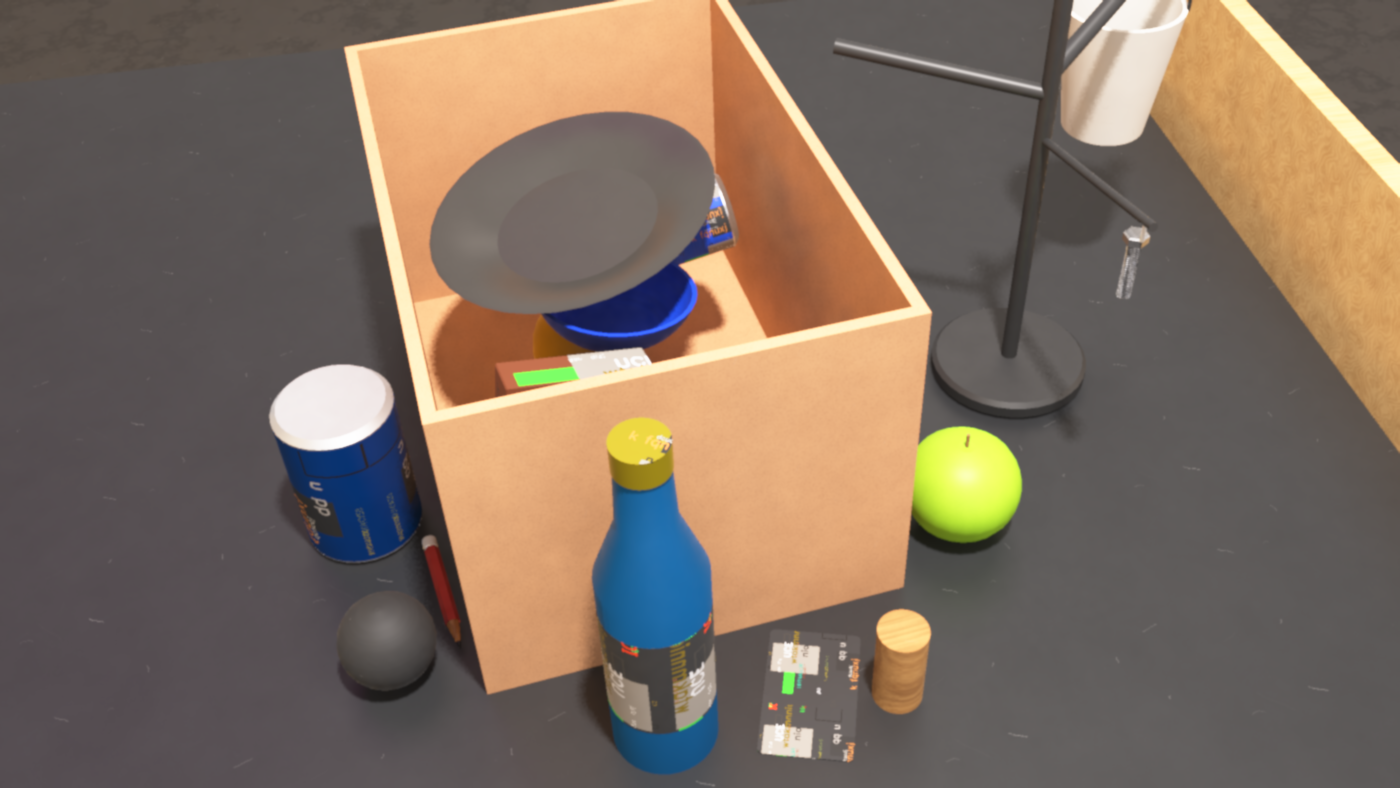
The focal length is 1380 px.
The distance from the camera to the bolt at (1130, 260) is 77.3 centimeters.
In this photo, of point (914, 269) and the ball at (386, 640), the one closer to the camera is the ball at (386, 640).
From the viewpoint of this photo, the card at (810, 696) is 79.8 centimeters away.
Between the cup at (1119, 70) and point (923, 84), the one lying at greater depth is point (923, 84).
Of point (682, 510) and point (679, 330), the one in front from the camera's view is point (682, 510).
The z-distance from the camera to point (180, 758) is 78.3 centimeters.
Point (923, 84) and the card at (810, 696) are 68.6 centimeters apart.
